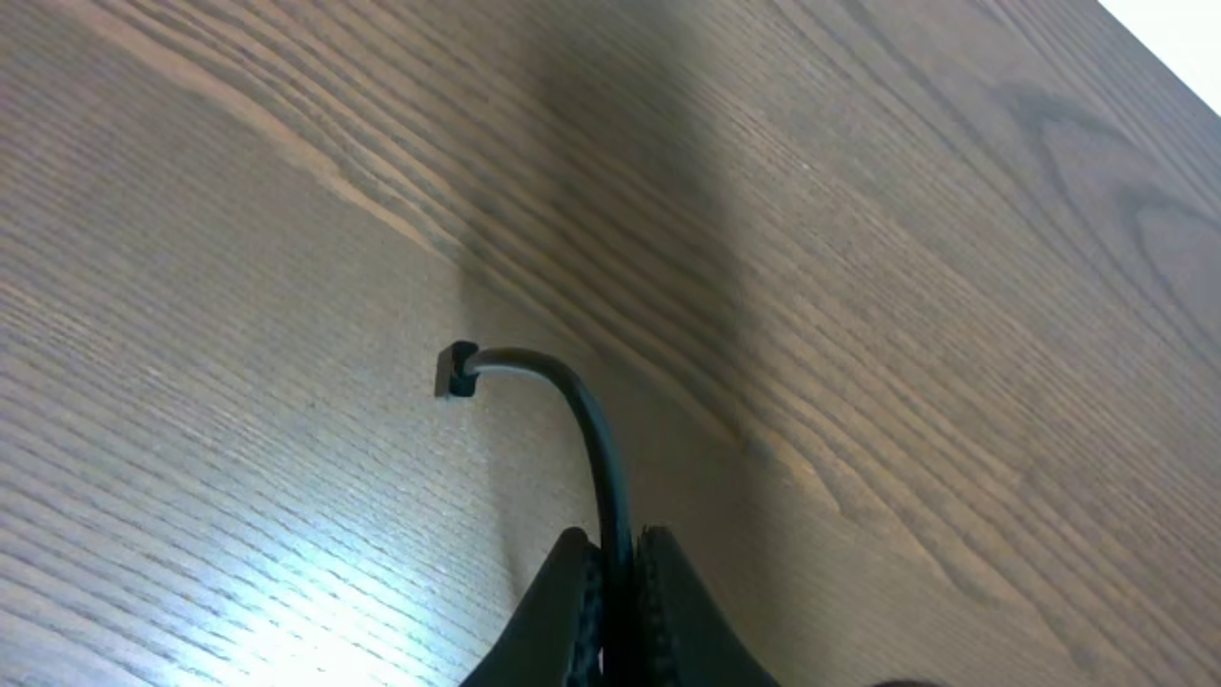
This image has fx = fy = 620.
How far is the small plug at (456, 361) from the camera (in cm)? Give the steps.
Actual size ≈ 2.1 cm
Endpoints: (456, 342), (456, 395)
Size in pixels = 395 - 342 = 53 px
Depth = focal length · actual size / size in pixels = 620 · 2.1 / 53 = 24.6 cm
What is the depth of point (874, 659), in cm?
29.0
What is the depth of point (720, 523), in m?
0.27
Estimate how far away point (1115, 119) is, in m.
0.37
